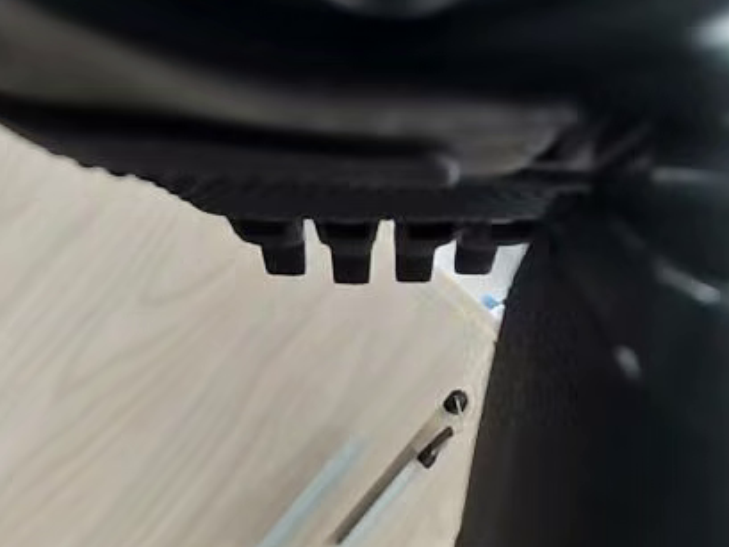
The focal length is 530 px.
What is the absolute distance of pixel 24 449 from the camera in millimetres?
413

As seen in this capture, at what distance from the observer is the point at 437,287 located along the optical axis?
44.5 cm

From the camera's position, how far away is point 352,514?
17.33 inches

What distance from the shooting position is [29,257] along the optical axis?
1.361 feet

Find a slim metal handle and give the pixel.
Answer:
(394, 480)

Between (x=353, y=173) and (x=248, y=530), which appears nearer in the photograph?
(x=353, y=173)

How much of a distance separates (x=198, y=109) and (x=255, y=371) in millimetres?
384

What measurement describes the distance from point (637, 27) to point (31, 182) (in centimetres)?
46.5

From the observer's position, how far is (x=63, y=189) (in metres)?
0.418

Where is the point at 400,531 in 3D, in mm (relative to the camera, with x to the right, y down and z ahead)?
(31, 223, 443)

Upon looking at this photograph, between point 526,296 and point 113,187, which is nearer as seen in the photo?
point 526,296

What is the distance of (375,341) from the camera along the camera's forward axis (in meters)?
0.435

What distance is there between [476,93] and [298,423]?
0.408 m

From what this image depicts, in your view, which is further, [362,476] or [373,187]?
[362,476]

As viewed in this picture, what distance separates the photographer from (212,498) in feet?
1.400

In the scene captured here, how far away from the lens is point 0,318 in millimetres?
411

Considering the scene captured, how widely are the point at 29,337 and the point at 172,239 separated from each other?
0.434ft

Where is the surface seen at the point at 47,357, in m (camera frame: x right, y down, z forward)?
(-0.246, 0.066, 0.414)
